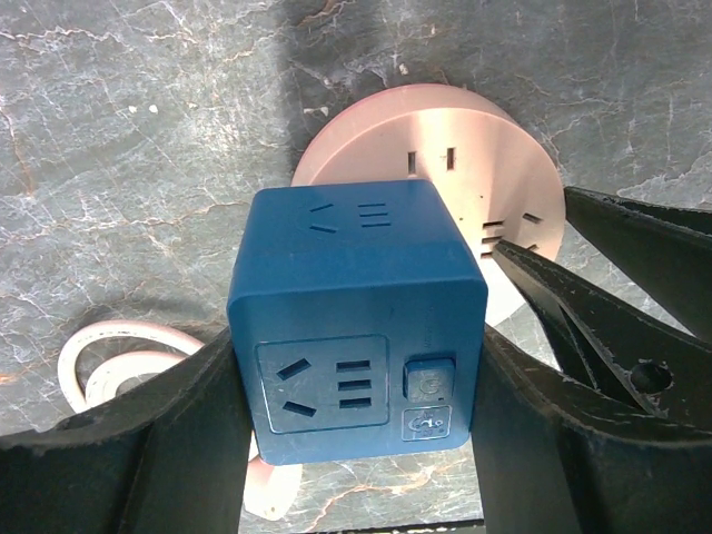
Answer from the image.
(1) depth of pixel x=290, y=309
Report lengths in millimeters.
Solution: Approximately 105 mm.
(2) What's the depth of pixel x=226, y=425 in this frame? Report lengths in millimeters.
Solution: Approximately 107 mm.
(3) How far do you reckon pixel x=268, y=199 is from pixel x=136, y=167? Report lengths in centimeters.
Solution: Approximately 7.5 cm.
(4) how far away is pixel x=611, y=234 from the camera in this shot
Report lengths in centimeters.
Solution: Approximately 15.5 cm.
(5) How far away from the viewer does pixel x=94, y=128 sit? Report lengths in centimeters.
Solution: Approximately 17.6 cm.
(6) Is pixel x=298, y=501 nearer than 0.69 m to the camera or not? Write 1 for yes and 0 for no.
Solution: 1
